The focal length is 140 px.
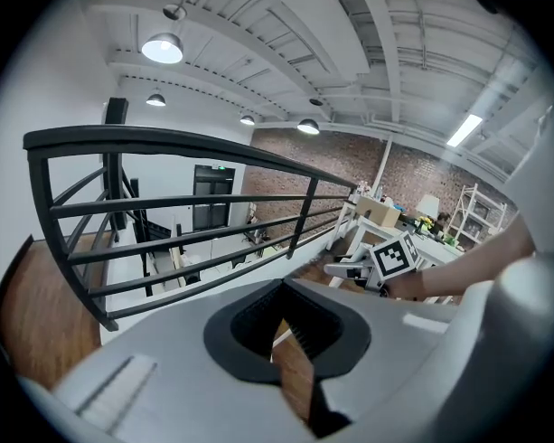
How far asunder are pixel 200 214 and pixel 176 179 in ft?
6.91

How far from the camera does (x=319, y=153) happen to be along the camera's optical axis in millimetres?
3939

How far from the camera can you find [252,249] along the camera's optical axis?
2.852ft

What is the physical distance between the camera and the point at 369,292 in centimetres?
24.0

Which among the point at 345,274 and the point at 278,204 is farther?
the point at 278,204

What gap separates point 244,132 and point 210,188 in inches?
120.02

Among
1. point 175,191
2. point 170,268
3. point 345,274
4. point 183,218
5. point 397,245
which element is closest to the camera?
point 397,245

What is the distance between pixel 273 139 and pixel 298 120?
1.30 metres

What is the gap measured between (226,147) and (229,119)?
19.738ft

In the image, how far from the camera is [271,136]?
5.14m

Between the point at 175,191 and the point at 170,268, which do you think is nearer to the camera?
the point at 170,268

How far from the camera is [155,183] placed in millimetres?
3911

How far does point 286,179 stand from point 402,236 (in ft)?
16.71

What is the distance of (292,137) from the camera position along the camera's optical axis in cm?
449.7

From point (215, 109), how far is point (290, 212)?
5.00m

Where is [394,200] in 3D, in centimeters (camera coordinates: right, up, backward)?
(297.0, 50.7, -278.5)

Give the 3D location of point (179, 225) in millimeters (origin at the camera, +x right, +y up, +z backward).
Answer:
(-3462, -176, -4283)

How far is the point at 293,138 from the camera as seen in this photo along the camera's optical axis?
14.726 ft

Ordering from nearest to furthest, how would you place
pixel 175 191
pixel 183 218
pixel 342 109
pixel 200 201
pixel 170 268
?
1. pixel 200 201
2. pixel 342 109
3. pixel 170 268
4. pixel 175 191
5. pixel 183 218

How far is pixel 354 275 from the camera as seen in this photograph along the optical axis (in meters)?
0.26

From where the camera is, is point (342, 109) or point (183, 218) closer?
point (342, 109)

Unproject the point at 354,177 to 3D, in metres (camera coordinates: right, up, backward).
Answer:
(2.165, 1.209, -3.377)

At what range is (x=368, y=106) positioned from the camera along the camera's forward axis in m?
2.25
